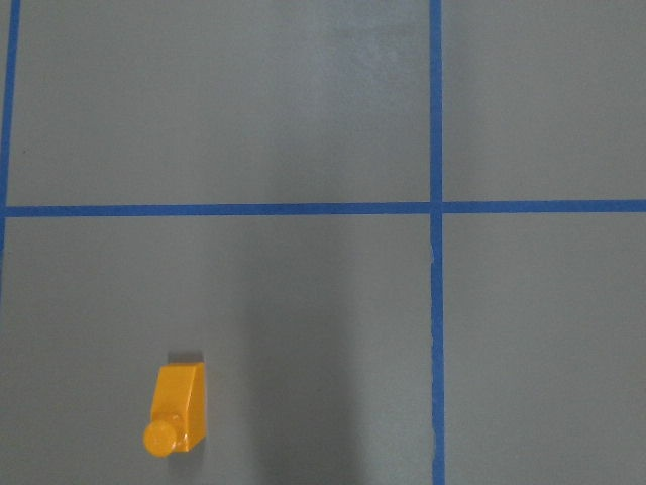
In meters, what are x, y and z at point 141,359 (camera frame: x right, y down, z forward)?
(-0.161, 0.104, 0.412)

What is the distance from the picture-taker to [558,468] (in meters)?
0.367

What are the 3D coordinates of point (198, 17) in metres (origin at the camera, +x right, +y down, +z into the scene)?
(-0.116, -0.205, 0.428)

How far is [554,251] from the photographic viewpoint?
0.379 metres

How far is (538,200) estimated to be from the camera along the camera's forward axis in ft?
1.257

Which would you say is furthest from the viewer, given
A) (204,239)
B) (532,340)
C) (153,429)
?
(204,239)

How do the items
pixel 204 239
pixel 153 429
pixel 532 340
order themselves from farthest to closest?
pixel 204 239, pixel 532 340, pixel 153 429

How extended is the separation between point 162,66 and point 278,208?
17.3 centimetres

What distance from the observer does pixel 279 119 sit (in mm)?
413

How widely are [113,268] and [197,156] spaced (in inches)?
4.97

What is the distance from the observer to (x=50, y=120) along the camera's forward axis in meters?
0.438

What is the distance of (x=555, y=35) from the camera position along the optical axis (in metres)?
0.391

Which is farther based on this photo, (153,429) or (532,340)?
(532,340)

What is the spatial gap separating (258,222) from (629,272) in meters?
0.306

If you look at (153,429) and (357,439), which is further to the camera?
(357,439)

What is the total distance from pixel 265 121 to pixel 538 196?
24.0 centimetres

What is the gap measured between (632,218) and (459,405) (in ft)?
0.671

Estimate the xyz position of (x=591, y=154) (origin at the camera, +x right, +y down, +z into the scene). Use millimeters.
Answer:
(219, -71, 381)

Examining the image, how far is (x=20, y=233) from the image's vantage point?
43.3 centimetres

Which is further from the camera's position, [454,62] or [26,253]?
[26,253]

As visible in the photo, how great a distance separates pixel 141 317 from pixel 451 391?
10.76 inches

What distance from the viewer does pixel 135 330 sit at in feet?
1.359

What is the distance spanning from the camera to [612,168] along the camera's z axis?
37.8cm
